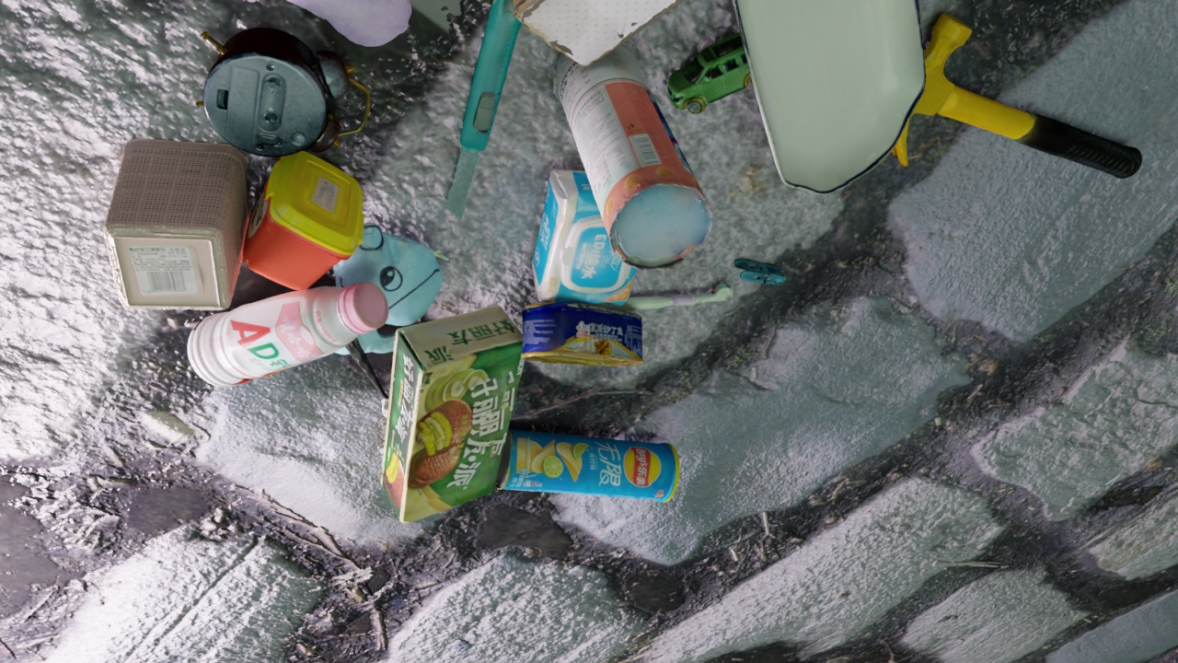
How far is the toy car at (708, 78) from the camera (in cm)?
68.2
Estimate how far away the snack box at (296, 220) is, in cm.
68.2
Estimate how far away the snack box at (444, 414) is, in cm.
86.5
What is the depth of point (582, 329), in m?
0.790
